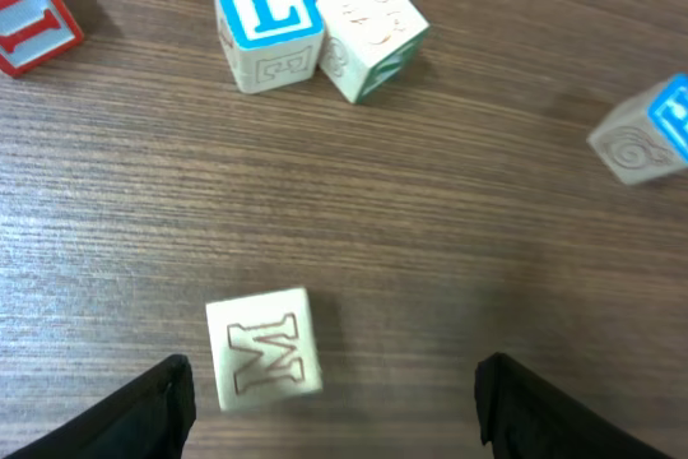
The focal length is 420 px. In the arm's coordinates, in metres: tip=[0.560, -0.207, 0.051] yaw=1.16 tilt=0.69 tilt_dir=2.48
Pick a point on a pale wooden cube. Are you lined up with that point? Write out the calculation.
Pale wooden cube: at (376, 27)
Spot straight below the gripper: (318, 364)
Error right in the image ≈ 0.018 m
Error up in the image ≈ 0.115 m
Image right, in the arm's axes = (cos(yaw), sin(yaw)) = (cos(1.16), sin(1.16)) = (0.399, 0.917)
Image up, in the arm's axes = (-sin(yaw), cos(yaw)) = (-0.917, 0.399)
Move = error right × image right + error up × image up = 0.018 × (0.399, 0.917) + 0.115 × (-0.917, 0.399) = (-0.098, 0.062) m
Target = tip + move = (0.560, -0.207) + (-0.098, 0.062) = (0.462, -0.145) m
Distance to move = √((-0.098)² + 0.062²) = 0.116 m
Lined up (within 0.02 m)? 0.116 ≥ 0.02, so no
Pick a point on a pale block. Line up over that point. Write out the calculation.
Pale block: at (23, 31)
Spot straight below the gripper: (318, 364)
Error right in the image ≈ -0.099 m
Error up in the image ≈ 0.104 m
Image right, in the arm's axes = (cos(yaw), sin(yaw)) = (cos(1.16), sin(1.16)) = (0.399, 0.917)
Image up, in the arm's axes = (-sin(yaw), cos(yaw)) = (-0.917, 0.399)
Move = error right × image right + error up × image up = -0.099 × (0.399, 0.917) + 0.104 × (-0.917, 0.399) = (-0.135, -0.049) m
Target = tip + move = (0.560, -0.207) + (-0.135, -0.049) = (0.425, -0.256) m
Distance to move = √((-0.135)² + (-0.049)²) = 0.144 m
Lined up before moving (within 0.02 m)? 0.144 ≥ 0.02, so no
